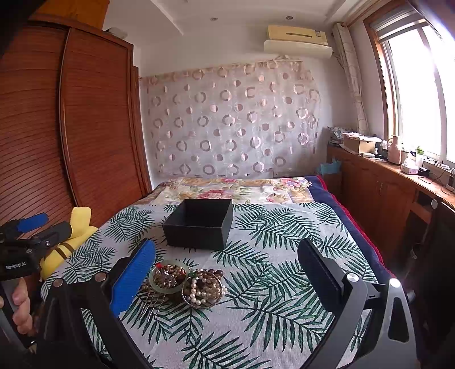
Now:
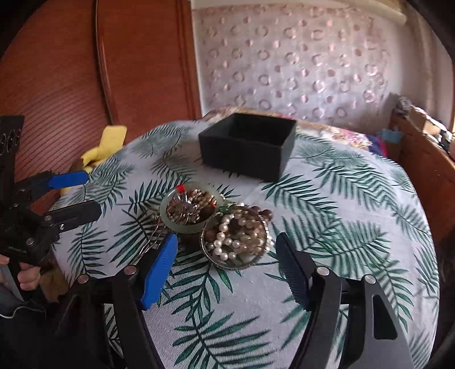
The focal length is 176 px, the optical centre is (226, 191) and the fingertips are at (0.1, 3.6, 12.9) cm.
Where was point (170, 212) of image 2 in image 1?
[155, 282]
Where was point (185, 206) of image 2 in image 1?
[165, 277]
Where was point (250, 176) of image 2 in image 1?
[204, 249]
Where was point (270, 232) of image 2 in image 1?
[223, 283]
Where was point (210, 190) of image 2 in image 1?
[178, 264]
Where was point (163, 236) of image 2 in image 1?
[155, 298]
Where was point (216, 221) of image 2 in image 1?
[188, 282]
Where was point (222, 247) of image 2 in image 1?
[196, 297]
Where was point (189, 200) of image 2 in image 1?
[167, 272]
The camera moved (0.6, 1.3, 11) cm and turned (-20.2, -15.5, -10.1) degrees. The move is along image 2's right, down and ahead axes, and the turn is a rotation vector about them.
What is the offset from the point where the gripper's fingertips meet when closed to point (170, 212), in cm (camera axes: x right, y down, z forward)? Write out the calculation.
Same point in image 1: (155, 282)
Lens distortion: too large to triangulate
Depth by eye ≈ 18.3 cm
Right of the camera ≈ -6.1 cm
Down from the camera ≈ 2.3 cm
From the fingertips = (right, down, depth) - fingertips = (-6.1, 2.3, 18.3) - (0.1, 3.6, 12.9) = (-6.2, -1.3, 5.4) cm
Between the fingers? no
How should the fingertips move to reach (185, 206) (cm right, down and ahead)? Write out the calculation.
Same point in image 1: (165, 277)
Lens distortion: too large to triangulate
Depth by eye ≈ 18.8 cm
Right of the camera = (x - centre x) · depth / focal length = (185 - 226) · 18.8 / 176 = -4.4 cm
Down from the camera = (y - centre y) · depth / focal length = (206 - 191) · 18.8 / 176 = 1.6 cm
From the fingertips = (right, down, depth) - fingertips = (-4.4, 1.6, 18.8) - (0.1, 3.6, 12.9) = (-4.5, -2.0, 5.9) cm
Between the fingers? no
